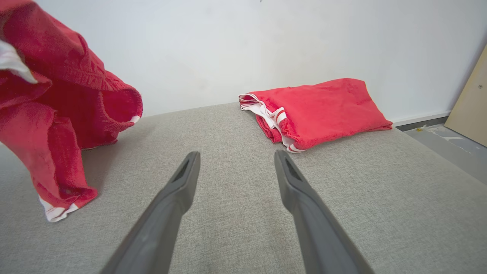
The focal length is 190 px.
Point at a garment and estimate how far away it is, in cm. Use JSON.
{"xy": [308, 115], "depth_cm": 27.3}
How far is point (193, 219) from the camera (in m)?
0.18
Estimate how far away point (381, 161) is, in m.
0.23
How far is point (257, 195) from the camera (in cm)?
19.6
